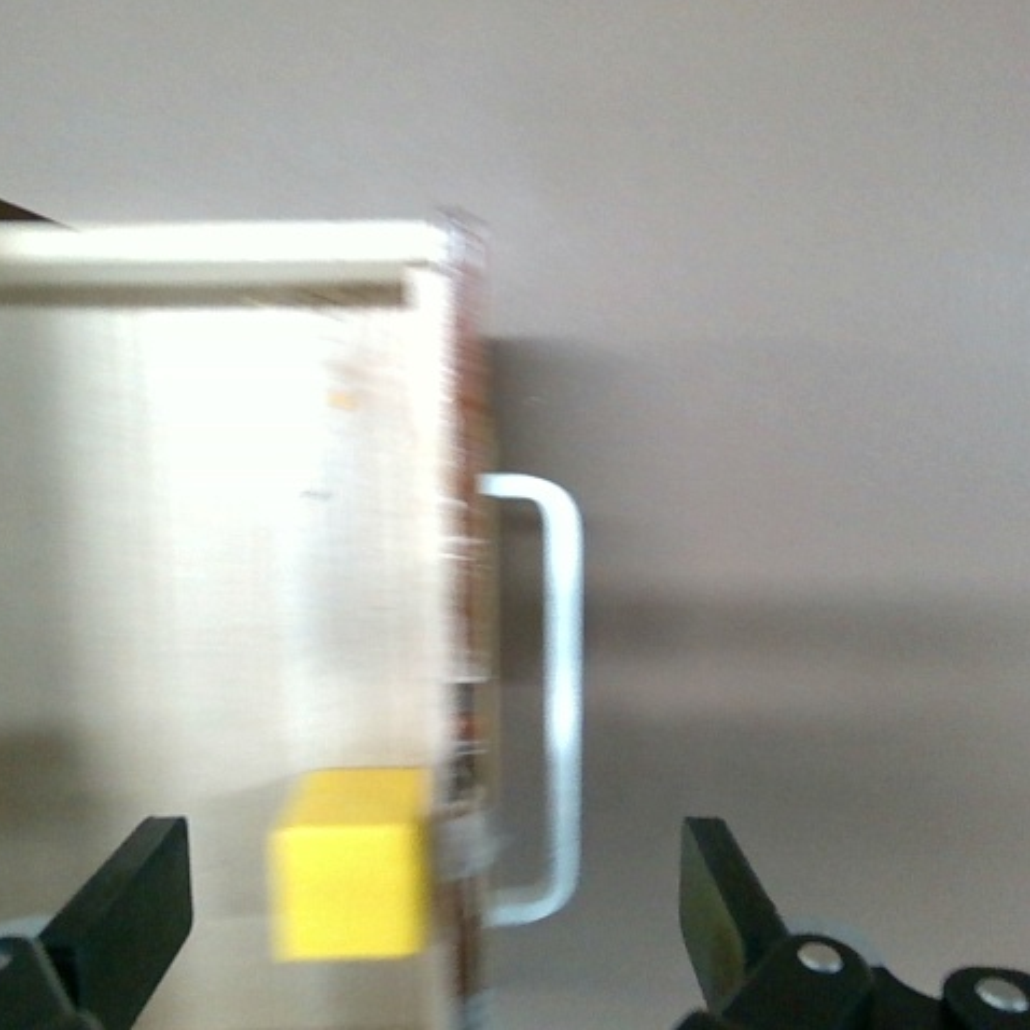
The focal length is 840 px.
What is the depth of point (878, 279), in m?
0.41
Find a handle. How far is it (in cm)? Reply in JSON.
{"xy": [518, 906], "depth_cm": 45.4}
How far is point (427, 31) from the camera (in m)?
0.40
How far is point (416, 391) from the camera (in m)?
0.31
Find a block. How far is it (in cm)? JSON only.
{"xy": [350, 834], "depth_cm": 28.5}
